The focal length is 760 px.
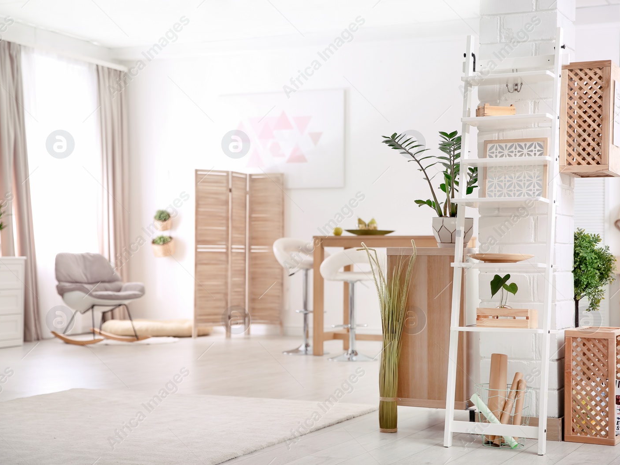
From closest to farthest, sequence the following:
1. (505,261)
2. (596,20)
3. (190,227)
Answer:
(505,261) < (596,20) < (190,227)

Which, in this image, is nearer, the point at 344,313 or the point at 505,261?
the point at 505,261

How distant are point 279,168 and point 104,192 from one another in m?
1.96

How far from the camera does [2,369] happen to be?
5.27m

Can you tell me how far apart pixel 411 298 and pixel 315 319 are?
2767mm

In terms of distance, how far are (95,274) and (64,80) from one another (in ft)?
6.76

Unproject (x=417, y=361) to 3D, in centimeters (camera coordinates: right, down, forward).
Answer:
(48, 58, 337)

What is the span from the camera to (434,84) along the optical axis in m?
7.18

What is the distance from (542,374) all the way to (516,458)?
1.12ft

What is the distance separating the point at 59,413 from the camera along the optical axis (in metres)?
3.68

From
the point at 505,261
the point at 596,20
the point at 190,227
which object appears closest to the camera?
the point at 505,261

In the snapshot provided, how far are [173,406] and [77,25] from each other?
4.93 metres

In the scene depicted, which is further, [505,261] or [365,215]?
[365,215]

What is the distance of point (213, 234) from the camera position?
7.44 m

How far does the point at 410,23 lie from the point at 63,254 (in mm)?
3884

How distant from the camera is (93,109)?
8.11 metres

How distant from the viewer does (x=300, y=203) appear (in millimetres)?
7655

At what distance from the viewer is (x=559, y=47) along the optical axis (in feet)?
10.1

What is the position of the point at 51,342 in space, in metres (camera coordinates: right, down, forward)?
(-2.39, 1.02, 7.07)

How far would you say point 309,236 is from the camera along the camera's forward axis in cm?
761

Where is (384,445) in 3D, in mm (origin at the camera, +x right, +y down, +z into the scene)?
(301, 857, 3038)

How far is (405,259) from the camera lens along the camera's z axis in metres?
3.42
